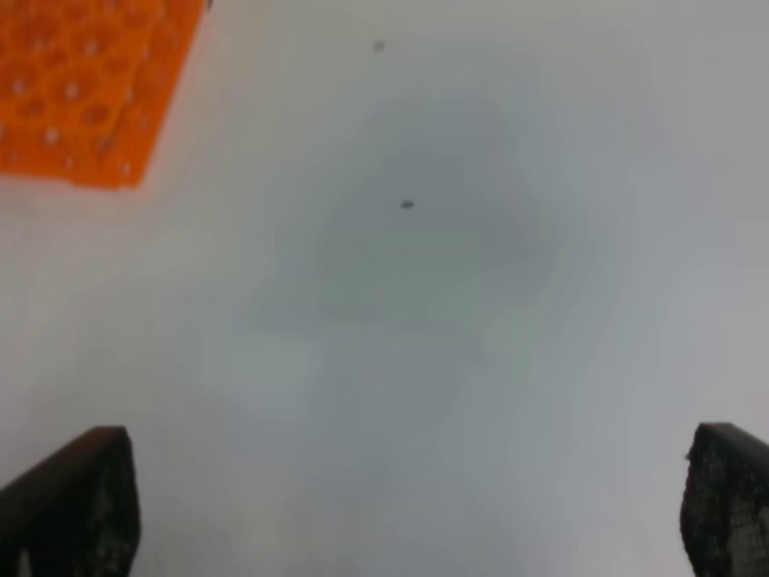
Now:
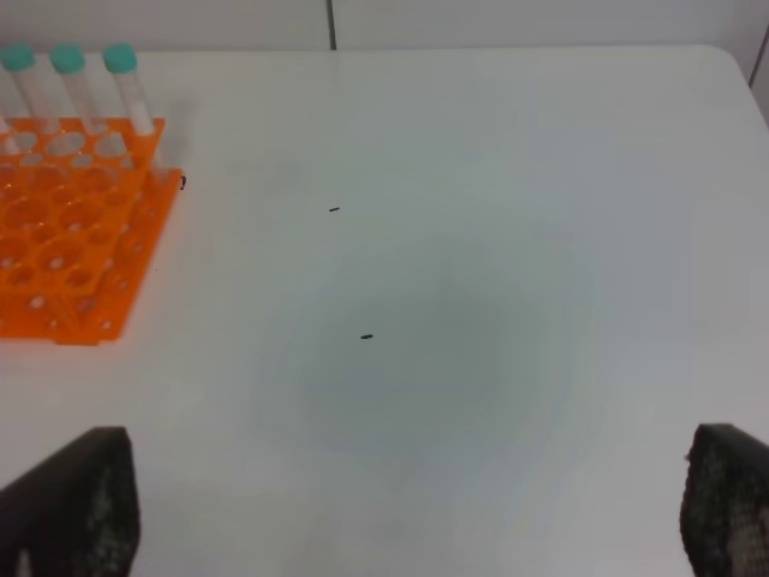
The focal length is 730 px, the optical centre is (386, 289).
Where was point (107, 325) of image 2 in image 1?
[127, 168]
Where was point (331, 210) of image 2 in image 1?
[377, 48]
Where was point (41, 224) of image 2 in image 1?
[52, 45]
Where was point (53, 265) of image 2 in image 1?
[68, 93]
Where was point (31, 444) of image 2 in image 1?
[49, 290]
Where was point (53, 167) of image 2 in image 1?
out of view
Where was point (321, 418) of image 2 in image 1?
[356, 289]
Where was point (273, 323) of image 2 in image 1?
[308, 179]
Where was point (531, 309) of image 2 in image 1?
[595, 183]
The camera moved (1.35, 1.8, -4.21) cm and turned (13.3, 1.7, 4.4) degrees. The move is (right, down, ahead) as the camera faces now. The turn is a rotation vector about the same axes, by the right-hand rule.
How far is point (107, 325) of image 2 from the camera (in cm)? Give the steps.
Same point in image 1: (127, 168)
Lens distortion: small
Without the rotation = (127, 168) rotated by (-13.3, -1.7, -4.4) degrees = (102, 359)
Shift in y = 359 − 325 = 34 px
Pixels from centre = 359 − 289 = 70 px
Depth = (focal length × move down − pixels from centre × move ahead) ÷ shift = (730 × 1.8 − 70 × (-4.21)) ÷ 34 = (1314 − (-294.7)) ÷ 34 = 1608.7 ÷ 34 = 47.3 cm
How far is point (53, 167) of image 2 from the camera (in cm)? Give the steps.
Same point in image 1: out of view, so can't triangulate
Estimated depth ≈ 50.0 cm
